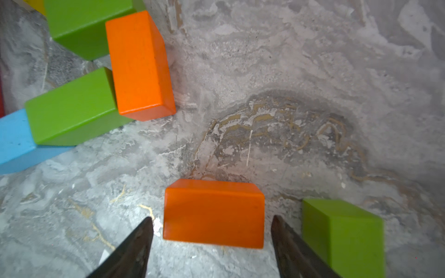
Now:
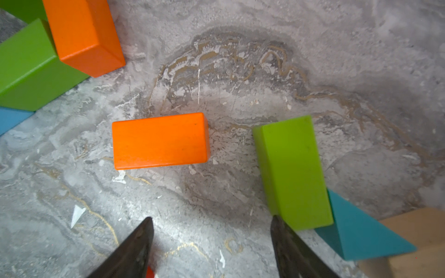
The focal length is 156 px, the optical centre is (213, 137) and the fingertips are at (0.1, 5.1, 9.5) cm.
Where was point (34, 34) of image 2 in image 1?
[96, 82]
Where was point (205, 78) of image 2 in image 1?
[257, 140]
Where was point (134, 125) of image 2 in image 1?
[190, 195]
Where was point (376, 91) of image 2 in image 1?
[438, 184]
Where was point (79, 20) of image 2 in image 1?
[145, 76]
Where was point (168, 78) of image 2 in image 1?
[218, 133]
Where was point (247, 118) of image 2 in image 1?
[297, 189]
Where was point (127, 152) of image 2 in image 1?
[178, 224]
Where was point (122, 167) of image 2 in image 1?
[170, 238]
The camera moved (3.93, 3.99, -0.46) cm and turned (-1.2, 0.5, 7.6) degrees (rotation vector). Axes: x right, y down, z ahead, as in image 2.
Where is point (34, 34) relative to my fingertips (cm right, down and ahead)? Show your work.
Match in image 1: (96, 82)
Lens distortion: small
Corrected for the turn = (96, 82) rotated by (1.2, -0.5, -7.6) degrees = (87, 94)
Disparity in y = 94 - 34 = 60 px
Pixels from centre = 94 - 137 = -43 px
Depth = (focal length × move down - pixels from centre × move ahead) / disparity = (156 × 3.99 - (-43) × (-0.46)) / 60 = (622.44 - 19.78) / 60 = 602.66 / 60 = 10.0 cm
Right of the camera ≈ -11.5 cm
Down from the camera ≈ -6.2 cm
From the fingertips = (right, down, depth) - fingertips = (-11.5, -6.2, 10.0) - (0.1, 5.1, 9.5) = (-11.6, -11.3, 0.5) cm
Would the fingertips close on that exact spot? no
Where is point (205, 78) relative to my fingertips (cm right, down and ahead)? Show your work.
Match in image 1: (257, 140)
Lens distortion: small
Corrected for the turn = (257, 140) rotated by (1.2, -0.5, -7.6) degrees = (255, 131)
Disparity in y = 131 - 78 = 53 px
Pixels from centre = 131 - 137 = -6 px
Depth = (focal length × move down - pixels from centre × move ahead) / disparity = (156 × 3.99 - (-6) × (-0.46)) / 53 = (622.44 - 2.76) / 53 = 619.68 / 53 = 11.7 cm
Right of the camera ≈ -0.6 cm
Down from the camera ≈ -4.1 cm
From the fingertips = (right, down, depth) - fingertips = (-0.6, -4.1, 11.7) - (0.1, 5.1, 9.5) = (-0.7, -9.2, 2.2) cm
Would the fingertips close on that exact spot? no
